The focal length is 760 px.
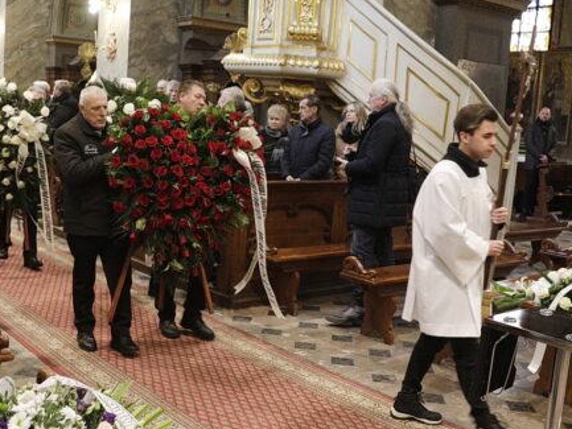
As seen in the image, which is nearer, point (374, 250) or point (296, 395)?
point (296, 395)

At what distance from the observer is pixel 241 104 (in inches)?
231

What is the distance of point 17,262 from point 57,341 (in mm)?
2554

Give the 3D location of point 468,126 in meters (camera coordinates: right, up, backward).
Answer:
(0.82, 0.40, -3.52)

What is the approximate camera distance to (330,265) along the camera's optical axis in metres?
6.15

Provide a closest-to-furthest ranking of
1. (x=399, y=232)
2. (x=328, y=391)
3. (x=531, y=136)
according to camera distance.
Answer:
(x=328, y=391), (x=399, y=232), (x=531, y=136)

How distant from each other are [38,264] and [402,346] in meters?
3.42

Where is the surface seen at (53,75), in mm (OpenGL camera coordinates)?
(-4886, 2918, -15772)

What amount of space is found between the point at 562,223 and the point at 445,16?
2.99 m

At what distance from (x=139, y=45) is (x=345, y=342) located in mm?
8141

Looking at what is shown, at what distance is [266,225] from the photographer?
6000 mm

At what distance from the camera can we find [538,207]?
11.7 metres

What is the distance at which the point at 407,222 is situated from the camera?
725cm

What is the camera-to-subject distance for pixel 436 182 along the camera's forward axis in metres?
3.48

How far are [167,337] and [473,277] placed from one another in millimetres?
2248

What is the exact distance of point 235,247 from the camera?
5.87m

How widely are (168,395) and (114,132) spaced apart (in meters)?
1.52

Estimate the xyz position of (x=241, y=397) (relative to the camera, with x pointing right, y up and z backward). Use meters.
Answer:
(-0.24, -0.98, -4.07)

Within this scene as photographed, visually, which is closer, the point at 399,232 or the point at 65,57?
the point at 399,232

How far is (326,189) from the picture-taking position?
6.36 m

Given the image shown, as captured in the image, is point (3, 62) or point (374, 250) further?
point (3, 62)

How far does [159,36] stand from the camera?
12355 millimetres

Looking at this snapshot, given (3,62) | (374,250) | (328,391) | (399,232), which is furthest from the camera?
(3,62)
